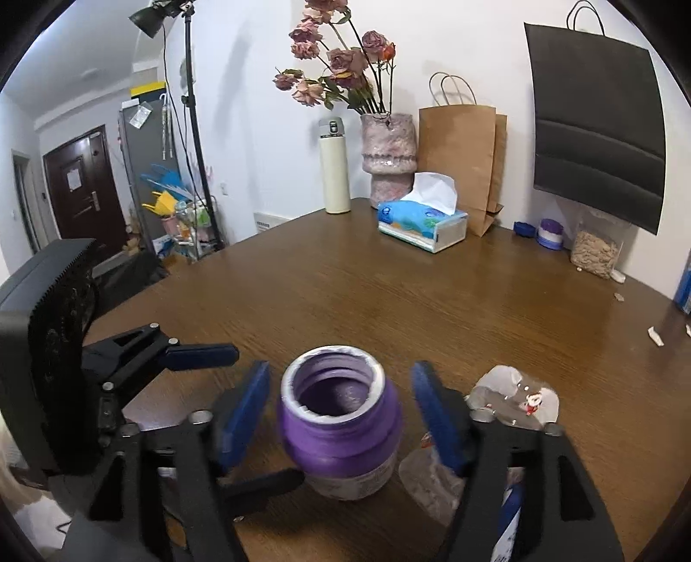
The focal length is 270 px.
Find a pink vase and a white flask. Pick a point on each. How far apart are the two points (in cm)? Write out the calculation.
Pink vase: at (389, 151), depth ≈ 52.1 cm
White flask: at (335, 169), depth ≈ 56.8 cm
Difference across the image ≈ 12.2 cm
Depth difference = 56.8 - 52.1 = 4.7 cm
Total distance = √(difference across the image² + depth difference²) = √(12.2² + 4.7²) = 13.1 cm
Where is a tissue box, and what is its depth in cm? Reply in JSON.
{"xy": [423, 225], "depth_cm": 39.8}
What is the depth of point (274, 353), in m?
0.256
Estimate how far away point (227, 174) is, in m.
1.360
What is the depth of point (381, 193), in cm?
60.1
